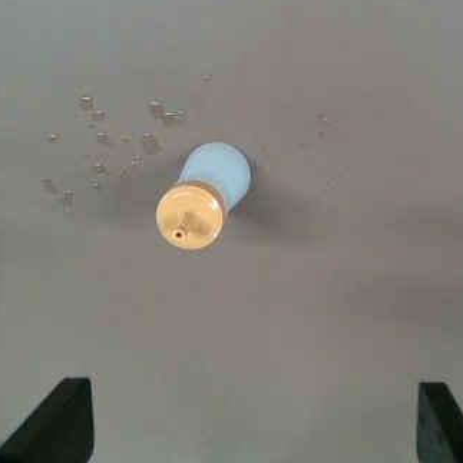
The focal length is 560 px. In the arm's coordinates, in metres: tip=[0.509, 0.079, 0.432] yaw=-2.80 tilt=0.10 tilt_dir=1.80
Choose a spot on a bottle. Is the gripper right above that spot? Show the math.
Bottle: at (214, 181)
Where the gripper would land: (286, 159)
Error right in the image ~ -0.059 m
Error up in the image ~ 0.001 m
Image right, in the arm's axes = (cos(yaw), sin(yaw)) = (cos(-2.80), sin(-2.80)) = (-0.942, -0.335)
Image up, in the arm's axes = (-sin(yaw), cos(yaw)) = (0.335, -0.942)
Move = error right * image right + error up * image up = -0.059 * (-0.942, -0.335) + 0.001 * (0.335, -0.942) = (0.056, 0.019) m
New position = tip + move = (0.509, 0.079) + (0.056, 0.019) = (0.565, 0.098) m
Length of the move = sqrt(0.056**2 + 0.019**2) = 0.059 m
Lined up (within 0.02 m)? 0.059 >= 0.02, so no
